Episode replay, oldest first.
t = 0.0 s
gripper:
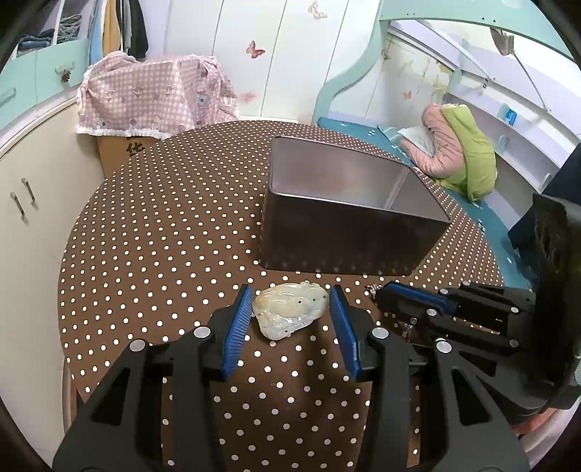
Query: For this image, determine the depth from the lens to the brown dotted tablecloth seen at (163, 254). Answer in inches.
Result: 6.2 inches
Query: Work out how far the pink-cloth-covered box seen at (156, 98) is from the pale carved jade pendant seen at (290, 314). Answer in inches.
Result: 36.1 inches
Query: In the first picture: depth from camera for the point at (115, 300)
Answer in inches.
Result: 4.7 inches
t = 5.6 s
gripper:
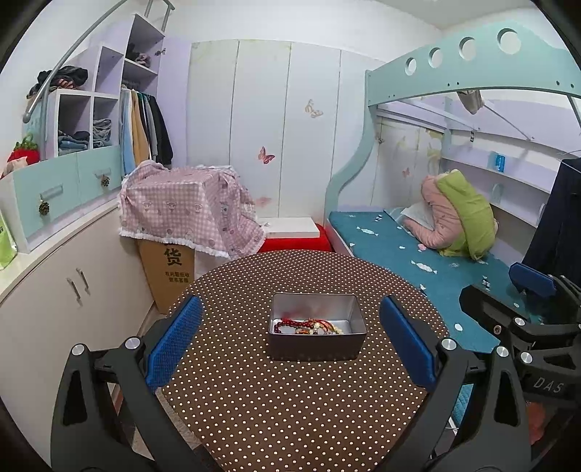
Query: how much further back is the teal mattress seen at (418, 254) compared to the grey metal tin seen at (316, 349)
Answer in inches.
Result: 36.7 inches
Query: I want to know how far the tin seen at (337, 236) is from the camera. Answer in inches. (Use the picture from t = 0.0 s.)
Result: 5.7 inches
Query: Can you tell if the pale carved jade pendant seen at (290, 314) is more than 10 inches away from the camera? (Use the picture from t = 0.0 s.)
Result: No
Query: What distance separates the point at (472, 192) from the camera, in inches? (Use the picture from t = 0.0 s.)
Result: 40.3 inches
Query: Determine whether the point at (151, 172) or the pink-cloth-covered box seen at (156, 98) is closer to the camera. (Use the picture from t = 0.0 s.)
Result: The point at (151, 172)
